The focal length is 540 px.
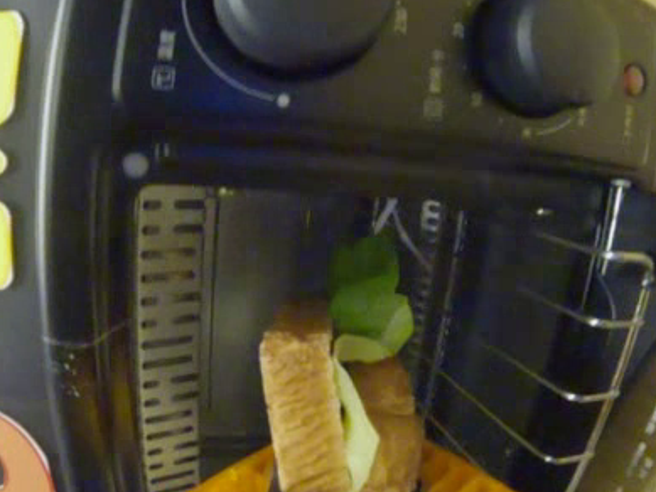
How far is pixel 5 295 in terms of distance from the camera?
1.862 feet

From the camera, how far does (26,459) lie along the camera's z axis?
1.920ft

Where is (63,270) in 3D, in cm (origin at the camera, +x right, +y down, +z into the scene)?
(-5.1, 0.6, 9.6)

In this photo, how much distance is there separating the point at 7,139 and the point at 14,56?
0.115 m

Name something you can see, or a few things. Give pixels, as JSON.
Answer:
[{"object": "wire rack", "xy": [555, 358]}, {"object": "black toaster oven", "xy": [395, 106]}]

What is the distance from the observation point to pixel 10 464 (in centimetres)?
58.0

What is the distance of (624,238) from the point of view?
0.134 m

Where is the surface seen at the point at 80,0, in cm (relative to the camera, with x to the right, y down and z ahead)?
(-4.4, -4.9, 7.9)

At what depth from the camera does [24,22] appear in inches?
20.42

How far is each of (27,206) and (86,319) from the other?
555 millimetres

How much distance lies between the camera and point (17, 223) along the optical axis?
562mm

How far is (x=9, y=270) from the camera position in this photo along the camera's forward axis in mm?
567

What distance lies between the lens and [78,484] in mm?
113
